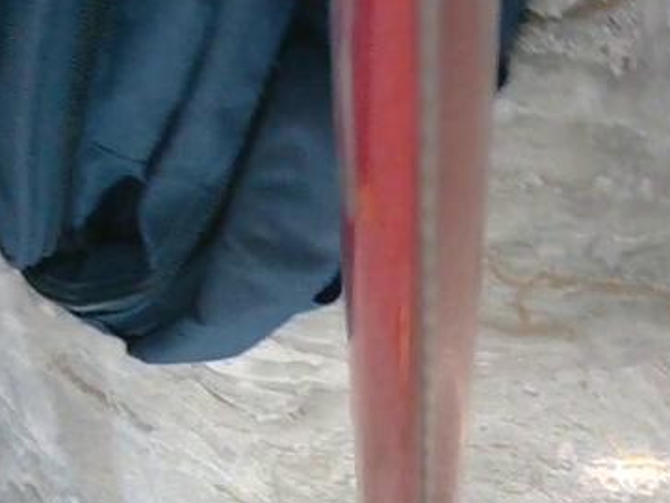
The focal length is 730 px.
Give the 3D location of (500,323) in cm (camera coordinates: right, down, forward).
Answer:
(5.2, 2.3, 22.2)

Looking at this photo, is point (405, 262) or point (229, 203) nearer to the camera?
point (405, 262)

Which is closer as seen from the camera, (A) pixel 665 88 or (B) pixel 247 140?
(A) pixel 665 88

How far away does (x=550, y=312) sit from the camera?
208mm

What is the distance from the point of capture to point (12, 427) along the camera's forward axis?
24.17 inches

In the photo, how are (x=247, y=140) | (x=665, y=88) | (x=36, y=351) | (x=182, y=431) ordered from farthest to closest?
(x=36, y=351)
(x=182, y=431)
(x=247, y=140)
(x=665, y=88)

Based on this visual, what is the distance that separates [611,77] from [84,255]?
0.183 m

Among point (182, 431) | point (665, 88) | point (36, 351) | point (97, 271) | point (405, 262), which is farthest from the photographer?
point (36, 351)

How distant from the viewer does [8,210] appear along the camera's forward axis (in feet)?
0.767

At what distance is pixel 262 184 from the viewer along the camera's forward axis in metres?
0.205

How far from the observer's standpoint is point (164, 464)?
1.382ft

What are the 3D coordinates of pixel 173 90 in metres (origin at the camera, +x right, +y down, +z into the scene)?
(-0.040, -0.040, 0.191)

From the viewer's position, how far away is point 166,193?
215 mm

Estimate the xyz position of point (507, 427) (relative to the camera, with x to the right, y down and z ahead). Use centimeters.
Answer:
(5.6, 5.7, 22.9)

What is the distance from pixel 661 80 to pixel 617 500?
0.120 metres

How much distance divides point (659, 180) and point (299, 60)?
9.5 cm

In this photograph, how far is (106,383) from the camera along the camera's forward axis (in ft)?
1.482

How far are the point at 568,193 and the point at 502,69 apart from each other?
3.9cm

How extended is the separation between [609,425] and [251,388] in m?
0.178

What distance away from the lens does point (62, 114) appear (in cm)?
19.4

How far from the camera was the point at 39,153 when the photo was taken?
20.4 cm
